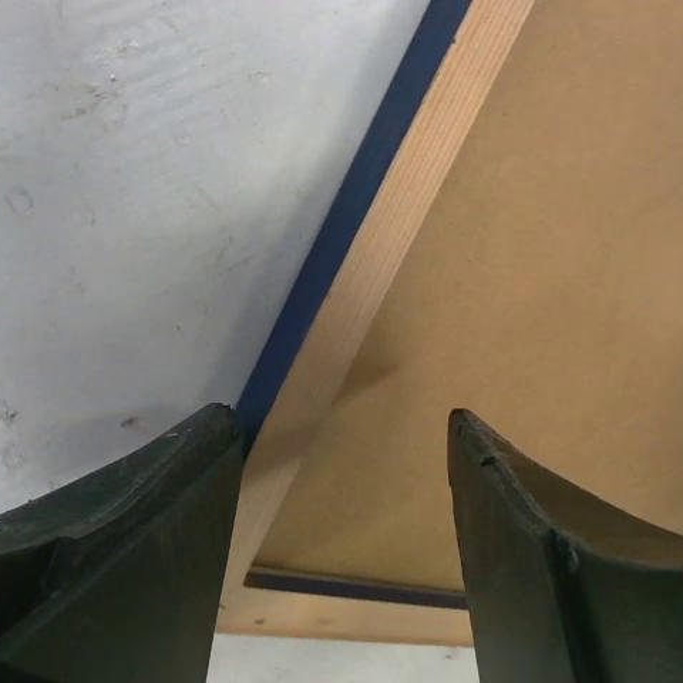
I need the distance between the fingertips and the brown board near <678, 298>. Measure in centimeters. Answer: 14.4
